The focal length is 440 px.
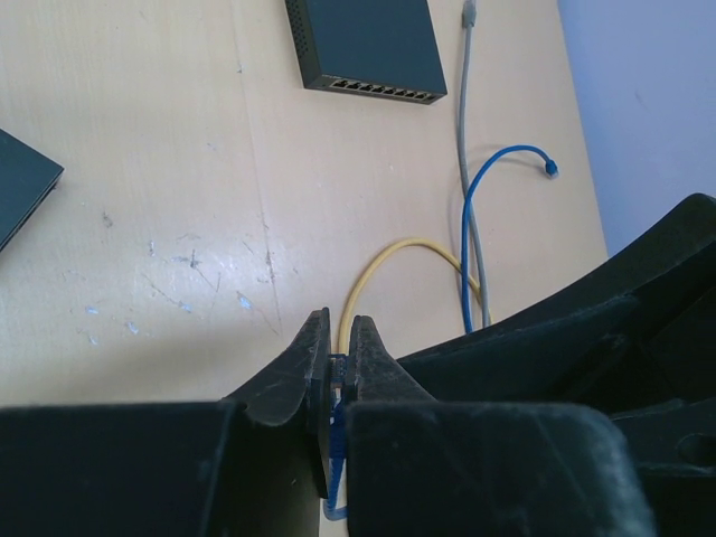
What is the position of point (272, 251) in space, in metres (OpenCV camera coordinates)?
(-0.063, -0.017, 0.311)

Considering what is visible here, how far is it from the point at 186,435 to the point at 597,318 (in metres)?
0.14

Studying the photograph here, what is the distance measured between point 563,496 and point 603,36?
845 mm

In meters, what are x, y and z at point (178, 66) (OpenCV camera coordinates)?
(-0.121, -0.137, 0.286)

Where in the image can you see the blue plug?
[336, 367]

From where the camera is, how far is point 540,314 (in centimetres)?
14.7

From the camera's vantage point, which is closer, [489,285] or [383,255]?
[383,255]

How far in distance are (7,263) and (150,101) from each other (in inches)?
4.93

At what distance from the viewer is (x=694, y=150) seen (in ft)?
2.02

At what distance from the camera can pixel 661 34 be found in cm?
62.7

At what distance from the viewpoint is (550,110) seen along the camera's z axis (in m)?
0.63

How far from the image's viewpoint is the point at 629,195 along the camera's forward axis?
0.68 m

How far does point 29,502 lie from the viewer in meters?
0.03

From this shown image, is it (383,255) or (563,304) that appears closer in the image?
(563,304)

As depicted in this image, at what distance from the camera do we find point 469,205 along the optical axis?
44.0 cm

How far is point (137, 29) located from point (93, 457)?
31.7 cm

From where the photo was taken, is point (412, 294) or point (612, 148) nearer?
point (412, 294)

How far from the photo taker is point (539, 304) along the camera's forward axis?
0.496 feet
